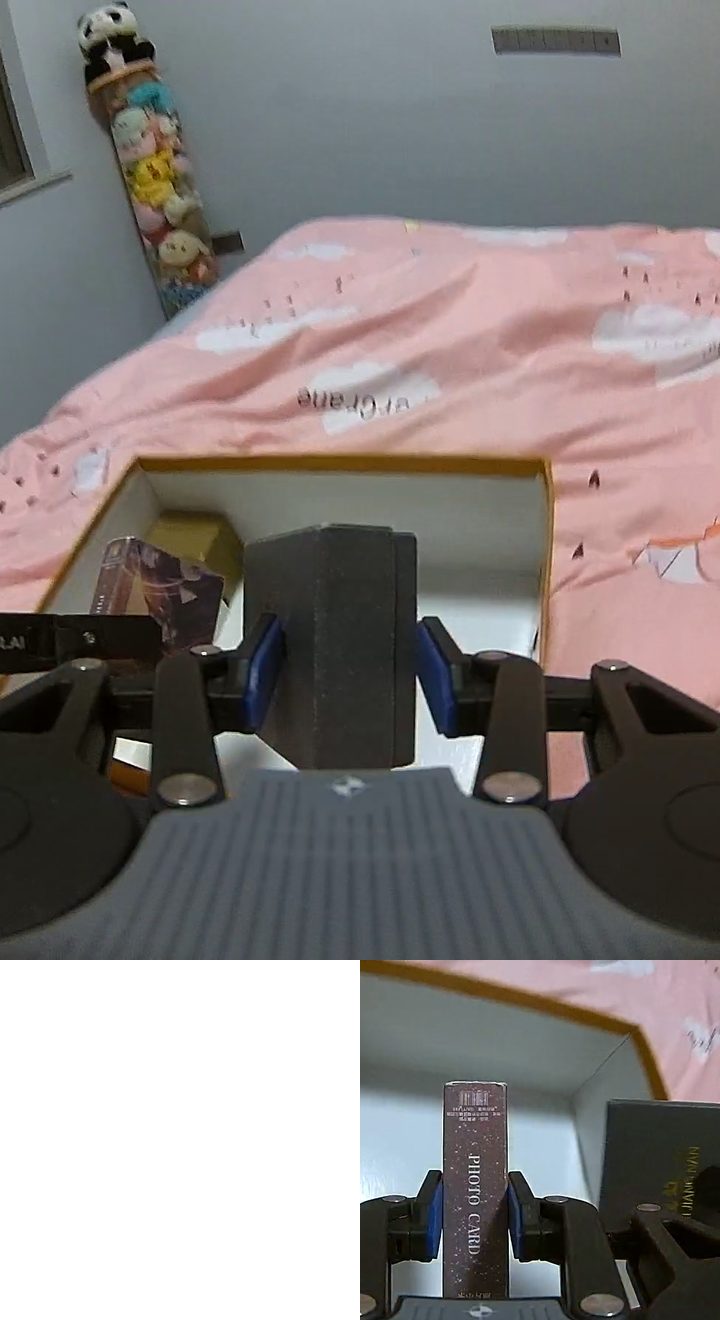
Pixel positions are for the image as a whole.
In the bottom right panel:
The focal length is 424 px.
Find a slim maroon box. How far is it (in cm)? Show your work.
Pixel: (475, 1173)
Edges: (443, 1190), (506, 1190)
Size in the image = 506 - 443 = 63 px
True size: about 2.0 cm
Depth = focal length * true size / size in the image = 424 * 2.0 / 63 = 13.5 cm
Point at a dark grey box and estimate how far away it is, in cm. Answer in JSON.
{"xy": [676, 1156], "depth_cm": 16.0}
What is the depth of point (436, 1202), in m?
0.121
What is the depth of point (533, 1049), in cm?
33.9
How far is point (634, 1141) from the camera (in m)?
0.167
